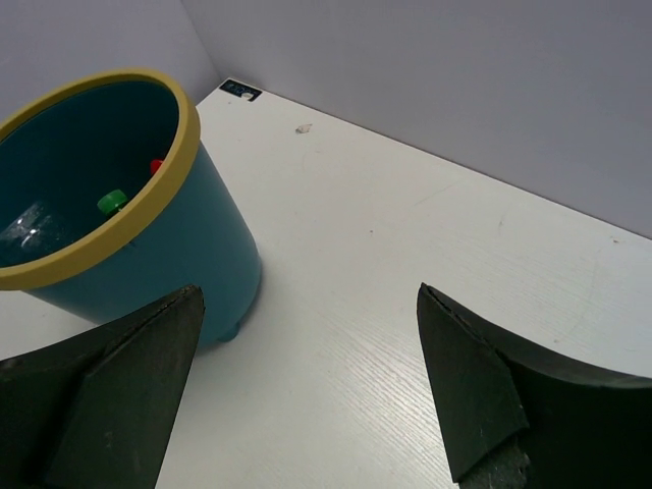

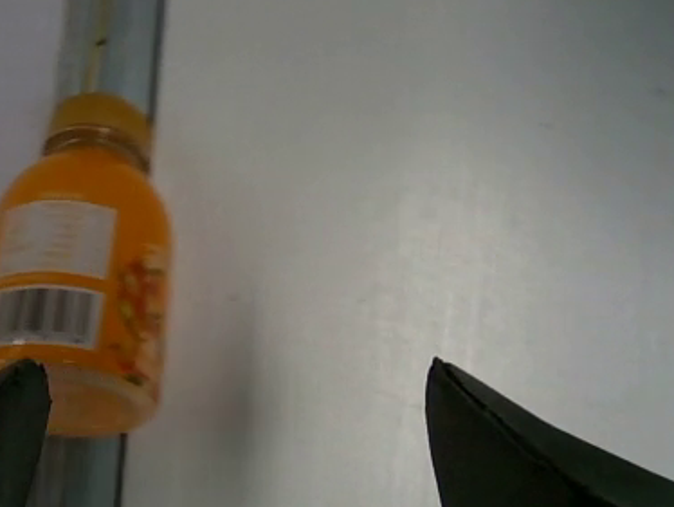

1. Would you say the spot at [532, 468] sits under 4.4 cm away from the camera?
No.
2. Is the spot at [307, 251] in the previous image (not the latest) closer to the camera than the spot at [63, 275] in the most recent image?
No.
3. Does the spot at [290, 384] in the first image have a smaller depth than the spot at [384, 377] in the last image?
No.
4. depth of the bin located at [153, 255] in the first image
Approximately 34.5 cm.
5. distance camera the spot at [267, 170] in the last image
Approximately 27.9 cm.
